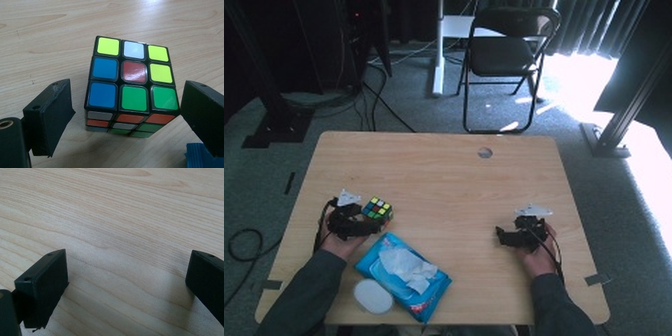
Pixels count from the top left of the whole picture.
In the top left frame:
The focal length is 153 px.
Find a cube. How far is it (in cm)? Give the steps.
Location: (132, 89)
Edges: (88, 82), (176, 95)
Size in the image = √((176 - 88)² + (95 - 82)²) = 89 px
Physical size ≈ 4.8 cm
Depth = focal length × physical size / size in the image = 153 × 4.8 / 89 = 8.3 cm
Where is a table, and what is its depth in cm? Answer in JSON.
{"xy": [17, 42], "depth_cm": 16.8}
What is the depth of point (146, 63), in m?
0.090
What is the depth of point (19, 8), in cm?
19.7
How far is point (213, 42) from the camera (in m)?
0.221
